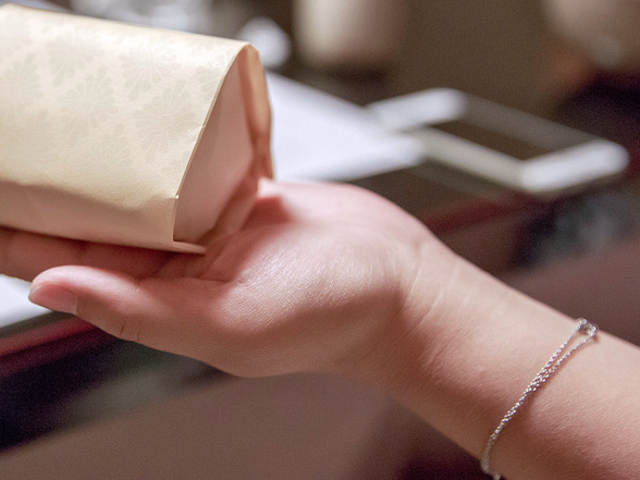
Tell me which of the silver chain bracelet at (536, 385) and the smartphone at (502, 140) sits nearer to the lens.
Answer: silver chain bracelet
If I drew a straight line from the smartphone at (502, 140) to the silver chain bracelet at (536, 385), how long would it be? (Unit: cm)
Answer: 15.8
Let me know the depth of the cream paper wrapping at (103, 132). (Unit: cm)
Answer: 33.8
